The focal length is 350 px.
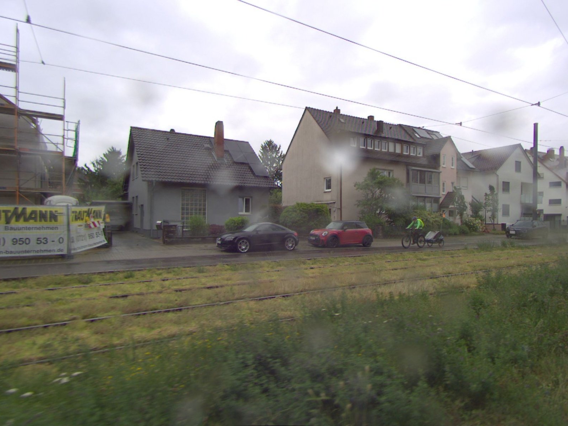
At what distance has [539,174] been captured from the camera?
55331mm

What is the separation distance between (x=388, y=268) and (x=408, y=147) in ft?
94.4

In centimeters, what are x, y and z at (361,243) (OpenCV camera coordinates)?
(446, 167, 2015)

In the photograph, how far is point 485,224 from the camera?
42.1 meters

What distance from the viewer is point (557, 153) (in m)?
57.9

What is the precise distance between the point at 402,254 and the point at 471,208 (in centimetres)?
3038

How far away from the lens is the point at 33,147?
18689 mm

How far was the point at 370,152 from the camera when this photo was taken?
32.6m

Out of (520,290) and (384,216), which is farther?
(384,216)

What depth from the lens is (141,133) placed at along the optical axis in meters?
25.9

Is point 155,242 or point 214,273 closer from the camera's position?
point 214,273

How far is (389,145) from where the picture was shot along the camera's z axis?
34752 millimetres

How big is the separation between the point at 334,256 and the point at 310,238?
6.65 meters

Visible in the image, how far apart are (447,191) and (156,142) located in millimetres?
29148

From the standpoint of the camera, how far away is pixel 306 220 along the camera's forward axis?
2352cm

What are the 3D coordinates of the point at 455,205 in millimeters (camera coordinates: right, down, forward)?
(16550, -736, 34013)

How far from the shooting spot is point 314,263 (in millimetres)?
11132

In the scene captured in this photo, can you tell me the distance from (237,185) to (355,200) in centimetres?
1163

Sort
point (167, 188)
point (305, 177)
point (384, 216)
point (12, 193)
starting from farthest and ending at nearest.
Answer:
point (305, 177), point (384, 216), point (167, 188), point (12, 193)

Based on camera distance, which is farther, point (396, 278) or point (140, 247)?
point (140, 247)

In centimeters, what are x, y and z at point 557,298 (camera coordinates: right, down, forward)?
(433, 131, 560)

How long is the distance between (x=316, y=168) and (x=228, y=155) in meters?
9.26

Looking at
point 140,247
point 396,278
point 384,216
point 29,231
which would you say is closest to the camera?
point 396,278
